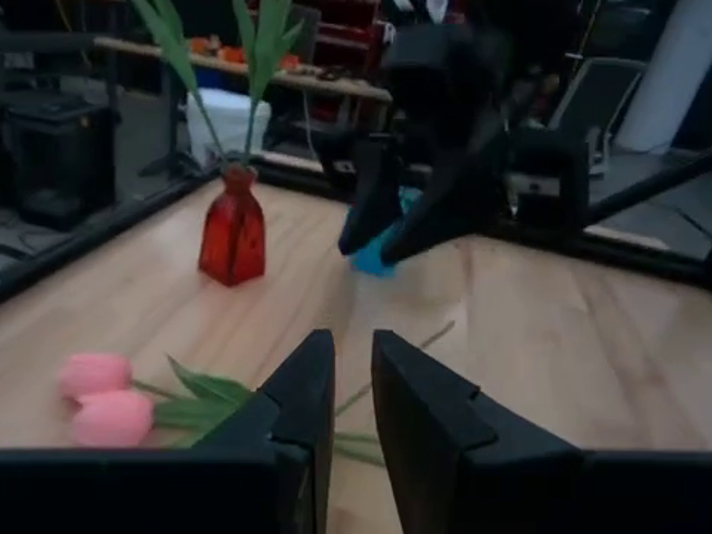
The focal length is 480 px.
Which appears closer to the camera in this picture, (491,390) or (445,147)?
(445,147)

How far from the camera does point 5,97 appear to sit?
82.06 inches

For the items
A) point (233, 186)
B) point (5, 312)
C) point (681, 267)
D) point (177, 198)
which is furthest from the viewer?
point (681, 267)

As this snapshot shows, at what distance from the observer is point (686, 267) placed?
708 mm

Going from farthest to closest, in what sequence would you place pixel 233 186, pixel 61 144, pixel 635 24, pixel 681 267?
pixel 635 24 → pixel 61 144 → pixel 681 267 → pixel 233 186

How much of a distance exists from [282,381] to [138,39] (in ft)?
11.463

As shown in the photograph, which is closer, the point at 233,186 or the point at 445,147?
the point at 445,147

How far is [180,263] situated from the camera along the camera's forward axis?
488 millimetres

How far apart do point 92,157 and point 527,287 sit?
7.420 ft

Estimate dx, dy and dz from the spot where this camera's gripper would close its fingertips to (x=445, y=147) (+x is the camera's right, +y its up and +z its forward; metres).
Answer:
(0.056, 0.096, 0.204)

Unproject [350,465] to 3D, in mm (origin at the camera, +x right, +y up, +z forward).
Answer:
(-4, -127, 308)

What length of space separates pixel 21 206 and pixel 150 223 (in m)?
2.072

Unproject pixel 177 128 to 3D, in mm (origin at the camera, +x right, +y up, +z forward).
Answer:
(-1240, 961, 3229)

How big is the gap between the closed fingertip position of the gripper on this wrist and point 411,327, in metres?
0.362

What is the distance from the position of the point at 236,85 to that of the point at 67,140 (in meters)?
1.141

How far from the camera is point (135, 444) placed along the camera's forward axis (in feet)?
0.939

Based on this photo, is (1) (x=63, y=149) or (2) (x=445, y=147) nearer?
(2) (x=445, y=147)

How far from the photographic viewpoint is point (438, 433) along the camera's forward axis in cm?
6.8

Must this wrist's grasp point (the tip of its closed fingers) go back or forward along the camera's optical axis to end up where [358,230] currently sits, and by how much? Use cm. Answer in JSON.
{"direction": "forward", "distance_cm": 20.2}

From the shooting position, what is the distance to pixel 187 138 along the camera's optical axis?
3270mm

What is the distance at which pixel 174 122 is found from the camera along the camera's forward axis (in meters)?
3.135

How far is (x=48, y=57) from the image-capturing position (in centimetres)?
316.5

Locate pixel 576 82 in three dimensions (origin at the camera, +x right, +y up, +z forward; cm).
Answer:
(116.9, 98.7, 267.2)

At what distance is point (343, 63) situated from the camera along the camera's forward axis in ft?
11.238

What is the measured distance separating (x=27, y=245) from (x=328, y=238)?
1933 mm

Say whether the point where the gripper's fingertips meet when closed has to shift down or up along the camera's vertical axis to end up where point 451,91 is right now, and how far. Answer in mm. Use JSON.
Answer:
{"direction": "up", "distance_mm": 125}

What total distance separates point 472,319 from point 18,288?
425 mm
